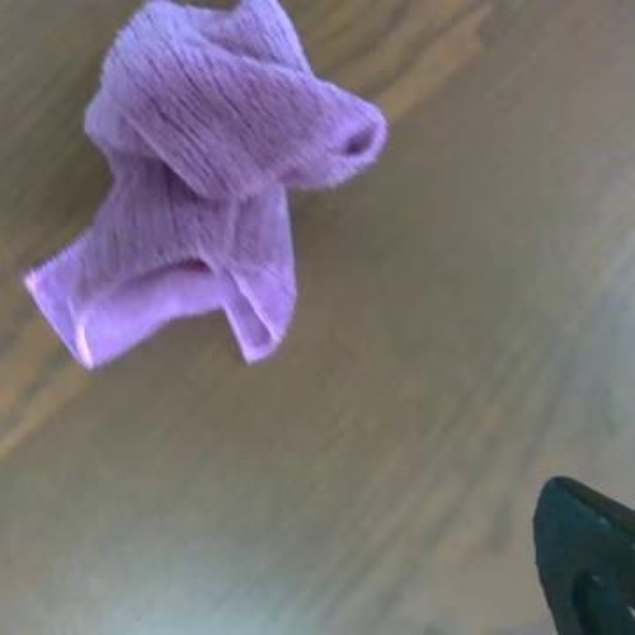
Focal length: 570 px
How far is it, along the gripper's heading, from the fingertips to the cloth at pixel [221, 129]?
13 centimeters or so.
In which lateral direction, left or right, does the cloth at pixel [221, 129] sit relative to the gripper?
Left, I think.
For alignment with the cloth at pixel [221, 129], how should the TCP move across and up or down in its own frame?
Shift 1 centimeter to the left and 5 centimeters up.
